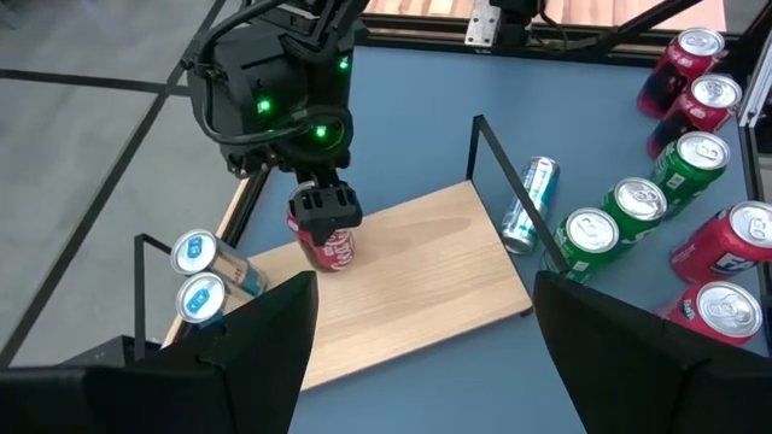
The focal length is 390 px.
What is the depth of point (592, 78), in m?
0.675
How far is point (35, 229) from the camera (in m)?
1.674
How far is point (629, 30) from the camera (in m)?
0.647
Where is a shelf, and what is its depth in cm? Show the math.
Position in the image: (421, 261)
Opposite edges: (369, 214), (417, 348)
Size in the image = √((417 − 369)² + (348 − 214)²) = 142 px
True size ≈ 19.7 cm
Depth = focal length × true size / size in the image = 390 × 19.7 / 142 = 54.1 cm
